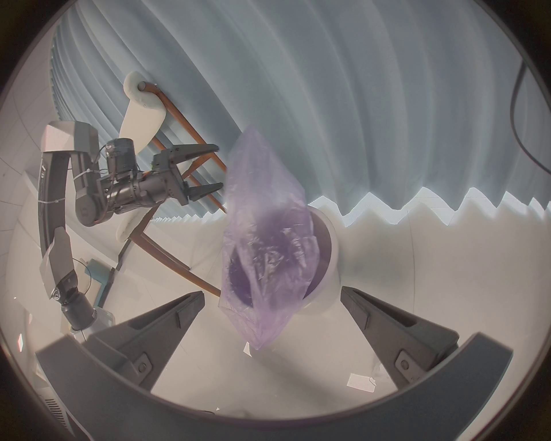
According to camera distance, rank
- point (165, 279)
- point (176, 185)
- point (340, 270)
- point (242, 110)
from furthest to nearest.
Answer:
1. point (165, 279)
2. point (340, 270)
3. point (242, 110)
4. point (176, 185)

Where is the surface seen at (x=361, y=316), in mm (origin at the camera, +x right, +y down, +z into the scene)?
(46, 50, 63)

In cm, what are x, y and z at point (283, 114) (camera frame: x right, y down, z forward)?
(2.7, -30.6, 37.4)

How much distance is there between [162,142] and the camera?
551mm

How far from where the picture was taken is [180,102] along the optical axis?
1.133 ft

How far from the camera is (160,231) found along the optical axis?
1.432 metres

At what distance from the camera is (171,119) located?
462mm

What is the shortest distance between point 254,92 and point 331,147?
0.252m

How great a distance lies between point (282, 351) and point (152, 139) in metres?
0.962

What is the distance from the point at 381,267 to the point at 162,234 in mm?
1793

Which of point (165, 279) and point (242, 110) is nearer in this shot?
point (242, 110)

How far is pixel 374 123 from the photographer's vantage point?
0.911 ft

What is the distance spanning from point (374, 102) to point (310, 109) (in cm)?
14.9

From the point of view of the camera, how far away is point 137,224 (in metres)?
0.292

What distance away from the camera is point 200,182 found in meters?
0.770

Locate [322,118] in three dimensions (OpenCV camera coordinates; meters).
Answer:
(0.102, -0.218, 0.270)

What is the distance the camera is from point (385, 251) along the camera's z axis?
0.367 metres

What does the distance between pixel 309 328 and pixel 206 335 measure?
40.4 cm

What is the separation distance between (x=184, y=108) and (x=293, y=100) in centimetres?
34.6

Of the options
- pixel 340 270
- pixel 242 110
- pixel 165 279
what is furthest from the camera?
pixel 165 279

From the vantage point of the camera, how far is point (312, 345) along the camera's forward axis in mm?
303

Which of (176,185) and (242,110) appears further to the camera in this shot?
(242,110)

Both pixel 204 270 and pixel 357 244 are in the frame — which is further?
pixel 204 270
